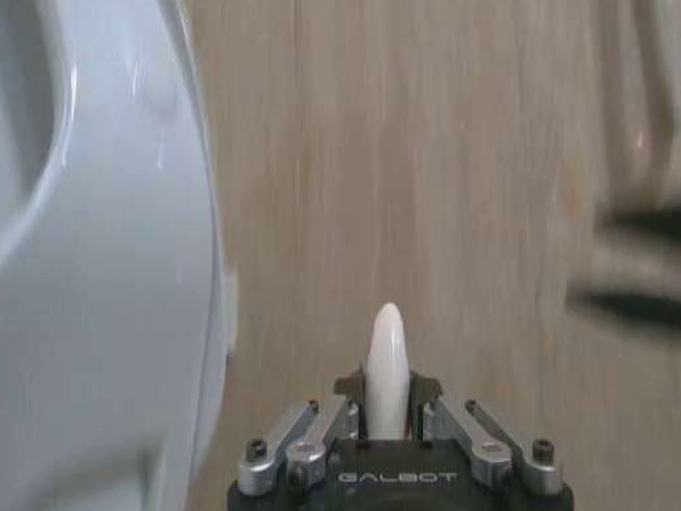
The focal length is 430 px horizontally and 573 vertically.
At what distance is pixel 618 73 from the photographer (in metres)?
0.406

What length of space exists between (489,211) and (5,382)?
1.353 ft

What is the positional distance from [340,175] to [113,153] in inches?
14.24

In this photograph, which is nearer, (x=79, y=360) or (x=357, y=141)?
(x=79, y=360)

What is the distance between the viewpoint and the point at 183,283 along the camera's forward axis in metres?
0.221

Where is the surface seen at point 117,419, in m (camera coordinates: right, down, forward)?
(-0.095, 0.052, 0.186)

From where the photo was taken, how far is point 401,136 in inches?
20.15

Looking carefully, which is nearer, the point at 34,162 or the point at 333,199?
the point at 34,162

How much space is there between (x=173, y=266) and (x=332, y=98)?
0.389 m

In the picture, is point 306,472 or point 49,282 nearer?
point 306,472

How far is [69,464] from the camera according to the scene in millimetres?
169

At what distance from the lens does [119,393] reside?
188mm

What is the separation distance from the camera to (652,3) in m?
0.398

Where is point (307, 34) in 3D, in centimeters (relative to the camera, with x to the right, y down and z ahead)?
(-4.6, -23.0, 59.4)

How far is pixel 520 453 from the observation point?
4.93 inches

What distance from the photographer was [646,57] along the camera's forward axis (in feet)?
1.298

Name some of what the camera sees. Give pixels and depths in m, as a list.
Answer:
- thin white stick (386, 354): 0.188 m

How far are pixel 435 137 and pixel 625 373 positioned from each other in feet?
0.877
